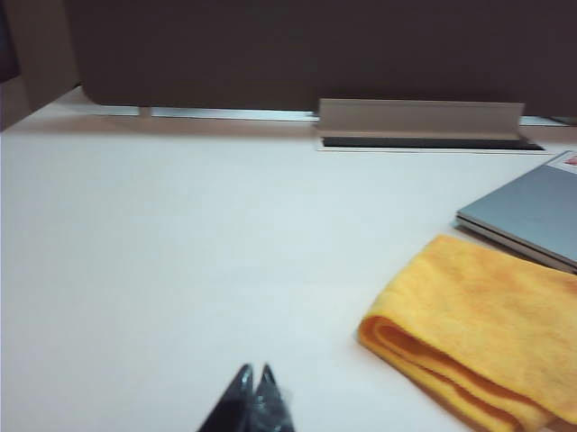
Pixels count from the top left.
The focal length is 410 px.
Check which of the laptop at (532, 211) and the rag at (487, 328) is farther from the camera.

The laptop

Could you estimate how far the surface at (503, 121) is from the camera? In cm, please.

75.2 centimetres

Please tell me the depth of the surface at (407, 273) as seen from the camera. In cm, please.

35.2 centimetres

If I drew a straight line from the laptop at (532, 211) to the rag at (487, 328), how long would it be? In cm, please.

20.7 centimetres

